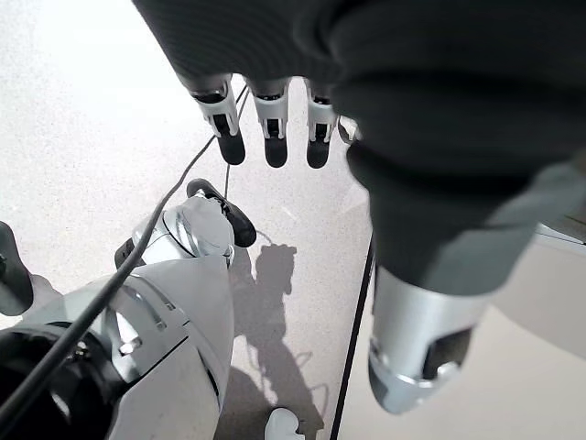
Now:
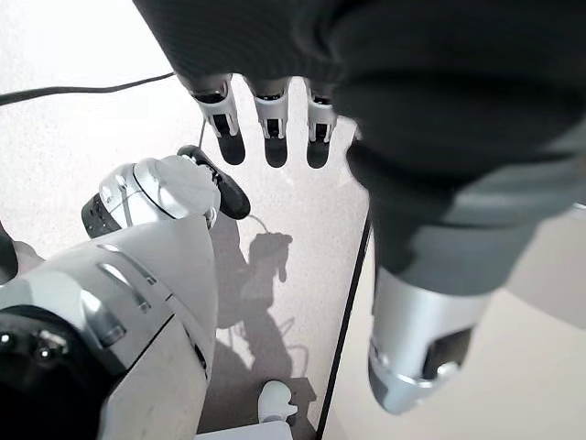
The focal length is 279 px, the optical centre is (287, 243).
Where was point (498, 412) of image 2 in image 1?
out of view
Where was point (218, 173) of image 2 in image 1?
[225, 205]
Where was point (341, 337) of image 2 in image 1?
[347, 363]
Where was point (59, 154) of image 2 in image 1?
[76, 191]
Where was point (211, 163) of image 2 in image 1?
[220, 195]
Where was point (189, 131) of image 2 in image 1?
[197, 166]
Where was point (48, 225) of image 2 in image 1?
[64, 257]
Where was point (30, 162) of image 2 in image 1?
[49, 199]
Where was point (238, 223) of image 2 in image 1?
[248, 250]
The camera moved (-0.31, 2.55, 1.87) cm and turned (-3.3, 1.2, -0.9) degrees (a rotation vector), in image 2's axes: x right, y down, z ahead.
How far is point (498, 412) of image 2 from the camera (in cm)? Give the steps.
Match in image 1: out of view, so can't triangulate
Estimated depth ~ 42.3 cm
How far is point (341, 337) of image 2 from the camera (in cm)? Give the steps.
Match in image 1: (347, 363)
Lens distortion: small
Corrected for the turn = (347, 363) rotated by (3.3, -1.2, 0.9) degrees = (338, 345)
Disparity in y = 345 - 337 = 8 px, too small to triangulate
Estimated depth ~ 88.0 cm
